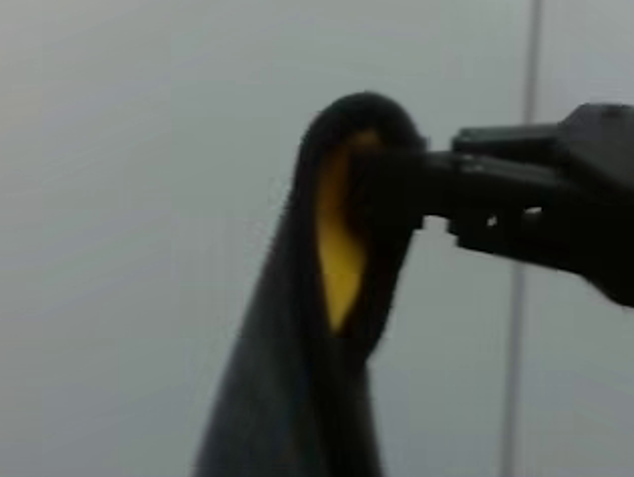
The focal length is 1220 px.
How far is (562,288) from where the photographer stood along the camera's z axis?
67.1 cm

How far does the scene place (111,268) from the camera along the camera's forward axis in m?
0.499

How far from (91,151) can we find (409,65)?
0.191m

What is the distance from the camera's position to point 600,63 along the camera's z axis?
72.5 cm

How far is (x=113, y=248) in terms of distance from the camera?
0.502m

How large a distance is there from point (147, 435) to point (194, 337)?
0.156 feet

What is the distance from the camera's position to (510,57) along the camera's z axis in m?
0.677

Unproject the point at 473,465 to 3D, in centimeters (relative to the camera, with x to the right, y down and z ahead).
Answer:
(7.7, 11.1, 59.7)

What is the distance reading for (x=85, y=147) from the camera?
1.654 feet

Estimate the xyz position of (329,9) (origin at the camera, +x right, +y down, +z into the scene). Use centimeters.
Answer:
(0.6, -11.0, 59.8)

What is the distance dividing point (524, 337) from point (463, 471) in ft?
0.298

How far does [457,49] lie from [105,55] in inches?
8.26

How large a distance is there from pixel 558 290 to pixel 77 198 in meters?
0.290

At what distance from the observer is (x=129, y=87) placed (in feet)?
1.713

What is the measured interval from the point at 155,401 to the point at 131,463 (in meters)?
0.028

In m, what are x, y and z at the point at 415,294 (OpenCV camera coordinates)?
(0.048, 0.028, 0.600)

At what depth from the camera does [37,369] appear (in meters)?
0.472

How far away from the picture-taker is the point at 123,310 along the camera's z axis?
0.499 m
